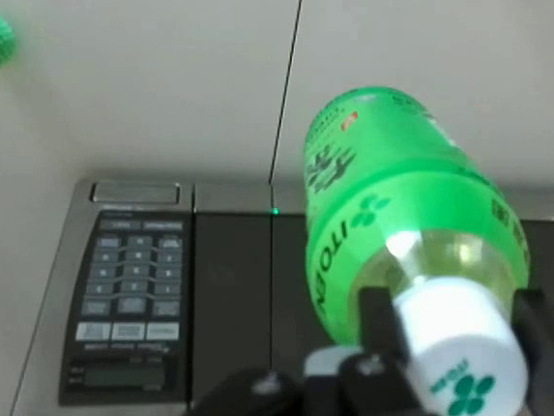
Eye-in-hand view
| 3D distance between the bottle seen at column 410, row 166 and the point at column 131, row 356 | 0.259 m. |
| 3D distance between the point at column 416, row 129 and the point at column 122, row 0 | 0.348 m. |
| 3D distance between the point at column 87, row 299 and the point at column 204, row 95 | 0.194 m. |
| 3D distance between the point at column 64, row 70 and the point at column 175, row 203 | 0.125 m. |
| viewer distance to the bottle seen at column 410, row 166 | 0.195 m. |
| the point at column 175, row 203 camera range | 0.550 m. |
| the point at column 87, row 299 observed depth | 0.443 m. |
